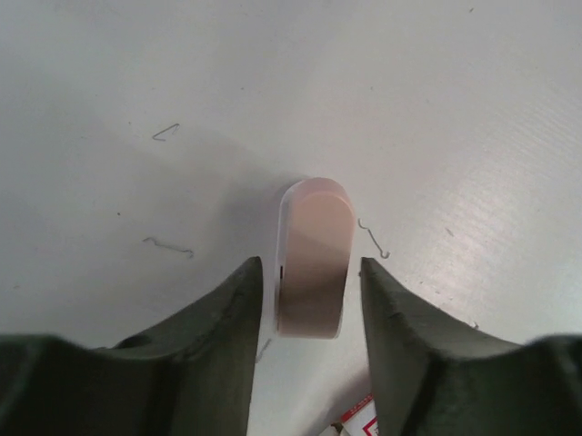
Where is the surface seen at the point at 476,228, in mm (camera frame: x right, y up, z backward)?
(88, -5, -180)

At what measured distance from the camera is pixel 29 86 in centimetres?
17.5

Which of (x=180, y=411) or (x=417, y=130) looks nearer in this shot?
(x=180, y=411)

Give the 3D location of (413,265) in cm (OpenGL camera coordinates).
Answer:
(5.7, -2.2, -17.7)

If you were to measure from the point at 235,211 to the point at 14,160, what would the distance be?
0.095 meters

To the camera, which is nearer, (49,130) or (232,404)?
(232,404)

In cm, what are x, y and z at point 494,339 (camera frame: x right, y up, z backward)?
(4.1, -2.4, -7.6)

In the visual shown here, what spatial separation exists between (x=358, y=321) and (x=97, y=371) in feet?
0.470

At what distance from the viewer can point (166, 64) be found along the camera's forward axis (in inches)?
7.01

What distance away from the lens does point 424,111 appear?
18.2 cm

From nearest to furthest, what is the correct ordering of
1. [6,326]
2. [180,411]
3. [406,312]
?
[180,411] < [406,312] < [6,326]

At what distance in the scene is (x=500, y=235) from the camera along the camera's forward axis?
0.180 meters

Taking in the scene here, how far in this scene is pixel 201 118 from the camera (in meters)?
0.177

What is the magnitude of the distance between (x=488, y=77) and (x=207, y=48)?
0.134m

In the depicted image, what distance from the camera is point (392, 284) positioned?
112 mm

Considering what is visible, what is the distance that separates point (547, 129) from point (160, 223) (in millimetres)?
189

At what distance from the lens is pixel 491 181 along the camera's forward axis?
0.596 feet

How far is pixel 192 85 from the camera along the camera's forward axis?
0.178 meters

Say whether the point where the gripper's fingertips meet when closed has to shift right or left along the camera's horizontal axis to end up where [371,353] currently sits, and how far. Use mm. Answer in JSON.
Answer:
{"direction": "right", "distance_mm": 18}

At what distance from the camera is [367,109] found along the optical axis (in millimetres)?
181

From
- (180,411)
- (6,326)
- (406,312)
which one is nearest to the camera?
(180,411)

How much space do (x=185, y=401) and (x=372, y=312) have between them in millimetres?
70

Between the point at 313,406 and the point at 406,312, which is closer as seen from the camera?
the point at 406,312

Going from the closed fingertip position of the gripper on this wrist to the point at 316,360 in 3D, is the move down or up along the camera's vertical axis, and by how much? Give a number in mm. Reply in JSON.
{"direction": "down", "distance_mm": 44}

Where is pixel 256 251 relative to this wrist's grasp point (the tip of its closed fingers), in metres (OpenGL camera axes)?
(-0.023, 0.004, -0.025)

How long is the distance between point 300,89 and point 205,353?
0.137 m

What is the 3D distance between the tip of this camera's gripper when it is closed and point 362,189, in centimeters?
5.0
